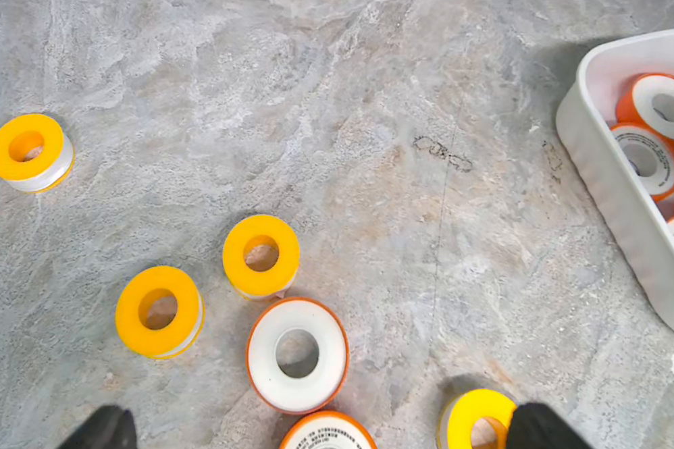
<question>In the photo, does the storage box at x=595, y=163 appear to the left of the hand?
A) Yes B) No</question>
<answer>B)</answer>
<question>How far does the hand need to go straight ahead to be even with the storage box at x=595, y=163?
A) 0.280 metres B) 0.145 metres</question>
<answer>A)</answer>
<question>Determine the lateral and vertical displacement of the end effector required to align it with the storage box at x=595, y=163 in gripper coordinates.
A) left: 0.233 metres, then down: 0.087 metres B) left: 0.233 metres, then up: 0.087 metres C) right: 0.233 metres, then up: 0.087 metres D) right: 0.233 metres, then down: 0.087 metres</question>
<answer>D)</answer>
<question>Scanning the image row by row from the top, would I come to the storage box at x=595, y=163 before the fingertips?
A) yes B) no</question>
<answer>A)</answer>
